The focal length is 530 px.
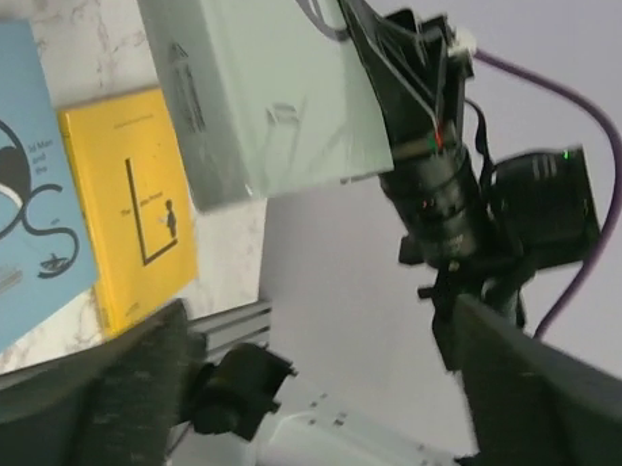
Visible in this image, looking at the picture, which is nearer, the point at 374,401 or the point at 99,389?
the point at 99,389

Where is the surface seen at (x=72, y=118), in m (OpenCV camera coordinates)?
(-0.189, -0.091, 0.425)

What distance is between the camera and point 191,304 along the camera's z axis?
2.110ft

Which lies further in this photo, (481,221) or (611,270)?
(611,270)

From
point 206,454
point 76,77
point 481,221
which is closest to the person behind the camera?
point 481,221

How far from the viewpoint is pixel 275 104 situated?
157 mm

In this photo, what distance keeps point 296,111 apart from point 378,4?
0.706m

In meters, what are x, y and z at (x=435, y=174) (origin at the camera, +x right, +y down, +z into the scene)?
(0.073, -0.034, 0.309)

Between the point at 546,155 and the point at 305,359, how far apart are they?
23.74 inches

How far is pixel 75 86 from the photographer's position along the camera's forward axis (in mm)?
439

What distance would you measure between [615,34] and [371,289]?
1.596ft

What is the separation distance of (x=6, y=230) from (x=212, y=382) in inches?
9.06

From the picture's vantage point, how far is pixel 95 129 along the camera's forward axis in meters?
0.447

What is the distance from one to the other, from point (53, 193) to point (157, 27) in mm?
326

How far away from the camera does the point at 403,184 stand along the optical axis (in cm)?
31.6

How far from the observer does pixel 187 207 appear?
1.931 ft

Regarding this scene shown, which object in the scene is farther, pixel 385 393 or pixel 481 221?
pixel 385 393

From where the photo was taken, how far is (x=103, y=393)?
0.309 feet

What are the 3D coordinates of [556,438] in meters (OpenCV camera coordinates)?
(0.040, 0.033, 0.083)

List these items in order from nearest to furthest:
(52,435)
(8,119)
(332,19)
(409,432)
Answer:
1. (52,435)
2. (332,19)
3. (8,119)
4. (409,432)

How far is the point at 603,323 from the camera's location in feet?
2.345

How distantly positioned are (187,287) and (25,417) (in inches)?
22.35

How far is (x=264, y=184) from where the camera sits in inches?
5.67
